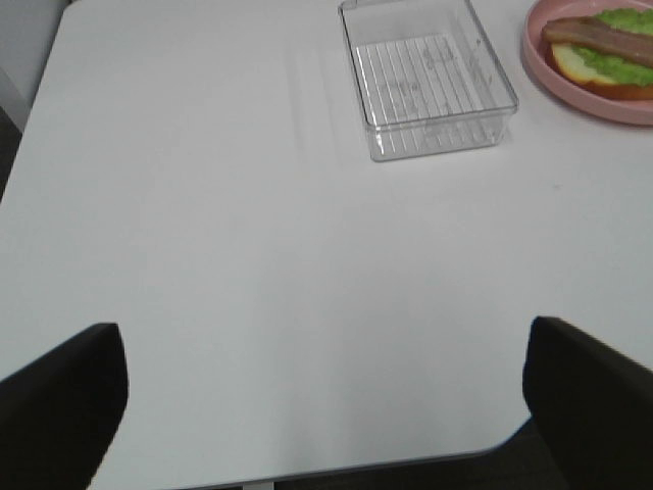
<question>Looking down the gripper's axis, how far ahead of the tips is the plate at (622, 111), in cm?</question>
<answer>Around 35.5 cm to go.</answer>
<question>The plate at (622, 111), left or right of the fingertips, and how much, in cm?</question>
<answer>About 27.2 cm right, I think.</answer>
